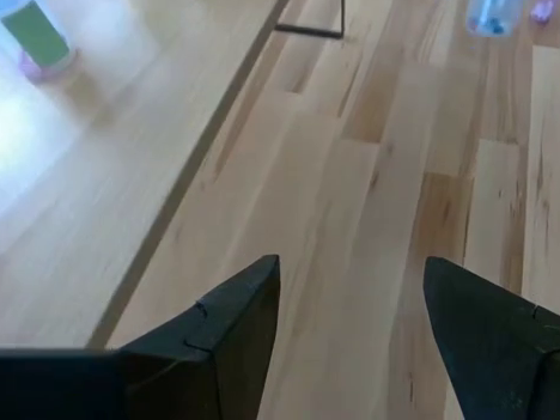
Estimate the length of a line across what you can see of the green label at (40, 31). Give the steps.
True size ≈ 1.8 cm
Endpoints: (23, 46), (51, 24)
Size in the image = √((51 − 23)² + (46 − 24)²) = 36 px
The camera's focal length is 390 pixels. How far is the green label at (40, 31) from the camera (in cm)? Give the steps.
Depth = focal length × true size / size in the image = 390 × 1.8 / 36 = 19.5 cm
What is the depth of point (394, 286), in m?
0.300
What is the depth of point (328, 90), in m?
0.400
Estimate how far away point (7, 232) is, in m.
0.169
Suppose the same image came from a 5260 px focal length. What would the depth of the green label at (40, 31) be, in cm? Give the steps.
Depth = focal length × true size / size in the image = 5260 × 1.8 / 36 = 263.0 cm
